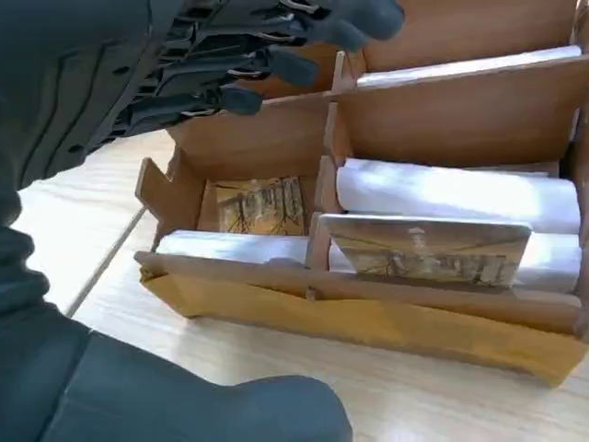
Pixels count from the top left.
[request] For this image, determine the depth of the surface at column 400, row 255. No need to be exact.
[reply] Approximately 13 cm
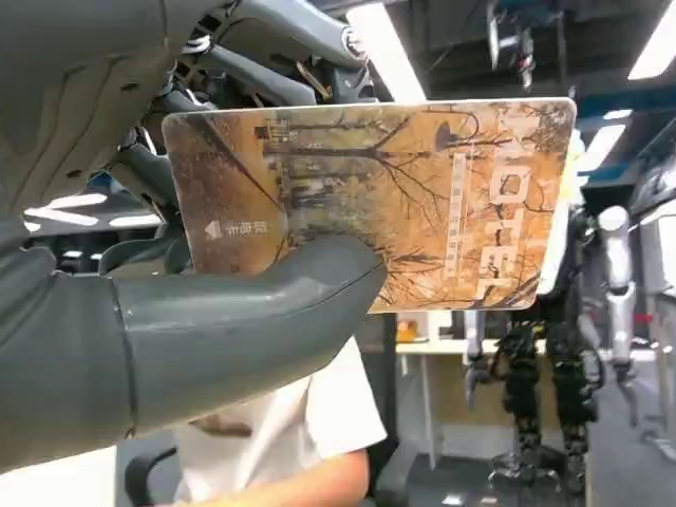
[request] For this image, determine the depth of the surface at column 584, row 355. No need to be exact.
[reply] Approximately 177 cm
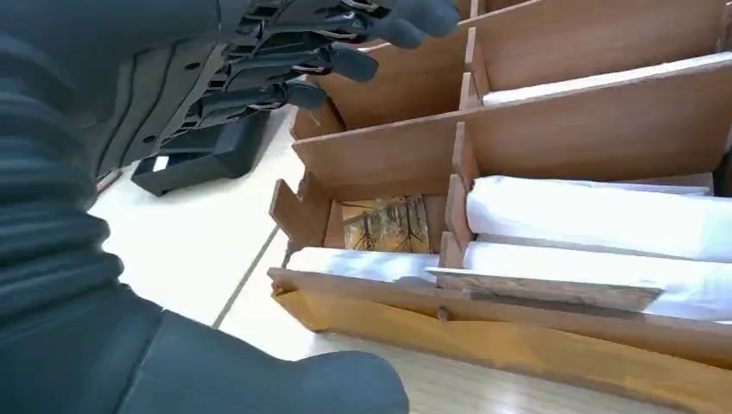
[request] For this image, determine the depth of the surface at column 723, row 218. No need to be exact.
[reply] Approximately 13 cm
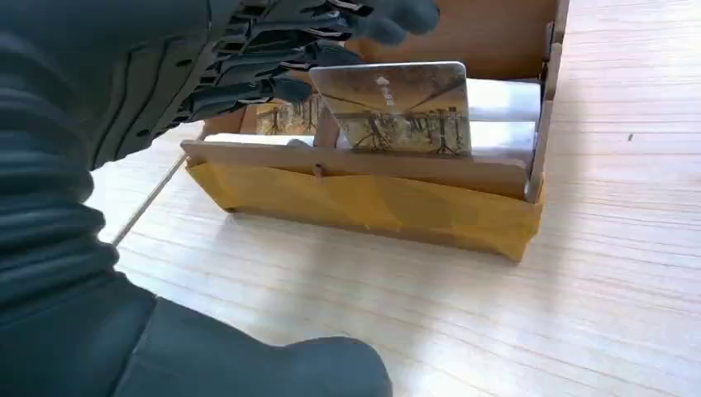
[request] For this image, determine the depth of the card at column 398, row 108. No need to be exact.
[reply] Approximately 13 cm
